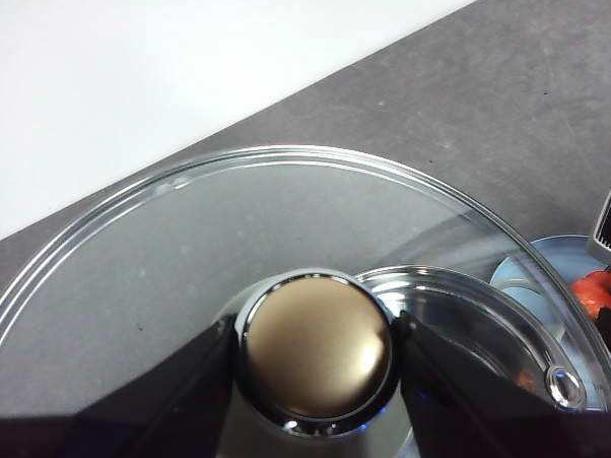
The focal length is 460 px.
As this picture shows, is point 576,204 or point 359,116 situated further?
point 359,116

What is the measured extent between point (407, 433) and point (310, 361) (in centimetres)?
4.6

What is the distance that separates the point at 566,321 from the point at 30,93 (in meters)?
0.66

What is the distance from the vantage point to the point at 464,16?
0.88 metres

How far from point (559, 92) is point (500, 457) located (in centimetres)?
77.3

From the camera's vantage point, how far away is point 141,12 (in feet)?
2.01

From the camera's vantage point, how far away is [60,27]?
57.5 centimetres

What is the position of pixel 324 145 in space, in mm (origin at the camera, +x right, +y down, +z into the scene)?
(30, -132, 731)

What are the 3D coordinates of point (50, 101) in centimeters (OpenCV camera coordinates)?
(-33.6, -16.9, 62.1)

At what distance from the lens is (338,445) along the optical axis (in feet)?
0.40

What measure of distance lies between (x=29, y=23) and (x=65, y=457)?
0.64m

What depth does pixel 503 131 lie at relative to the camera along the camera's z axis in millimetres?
680

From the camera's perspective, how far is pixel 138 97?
68.0cm

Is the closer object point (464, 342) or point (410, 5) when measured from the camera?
point (464, 342)

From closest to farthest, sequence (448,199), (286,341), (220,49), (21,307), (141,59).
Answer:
1. (286,341)
2. (21,307)
3. (448,199)
4. (141,59)
5. (220,49)

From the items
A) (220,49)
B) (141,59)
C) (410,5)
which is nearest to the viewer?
(141,59)

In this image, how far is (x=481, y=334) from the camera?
0.18 m

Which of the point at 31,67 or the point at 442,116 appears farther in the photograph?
the point at 442,116

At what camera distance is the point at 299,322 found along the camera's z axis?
11.5cm

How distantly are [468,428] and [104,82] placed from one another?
0.68 m

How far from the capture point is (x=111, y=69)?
25.05 inches

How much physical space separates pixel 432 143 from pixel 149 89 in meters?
0.42

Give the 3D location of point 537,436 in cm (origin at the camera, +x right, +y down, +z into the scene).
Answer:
(3.0, 2.7, 5.9)
